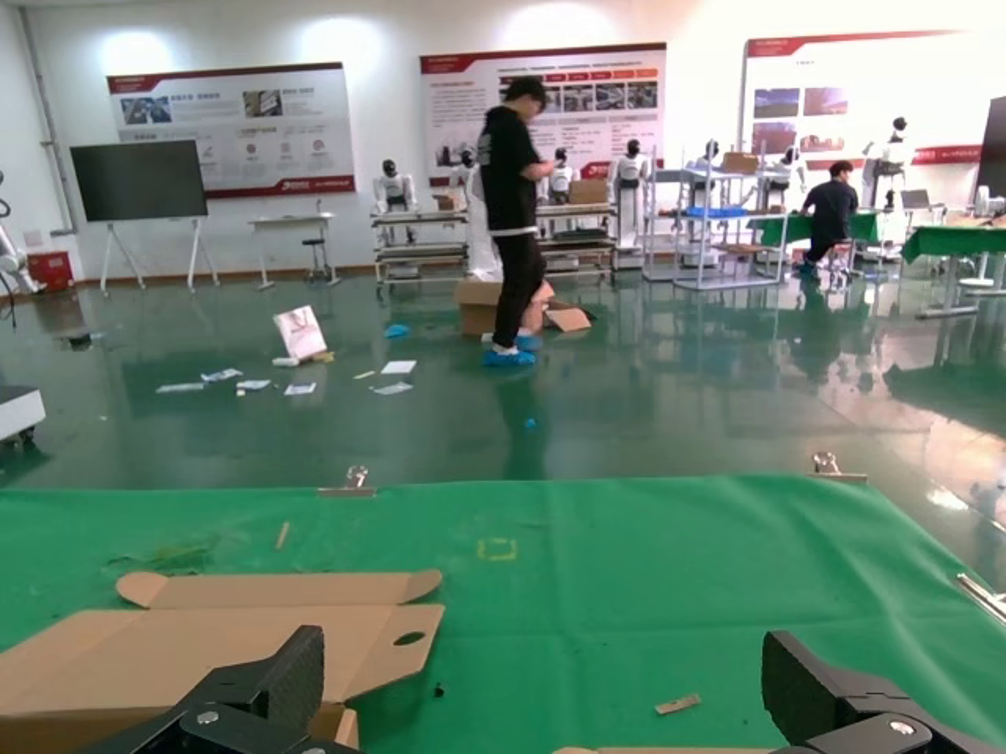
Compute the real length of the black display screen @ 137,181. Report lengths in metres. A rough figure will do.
Roughly 1.29 metres
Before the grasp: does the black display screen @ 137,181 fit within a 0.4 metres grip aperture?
No
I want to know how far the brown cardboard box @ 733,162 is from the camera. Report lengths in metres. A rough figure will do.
Roughly 6.39 metres
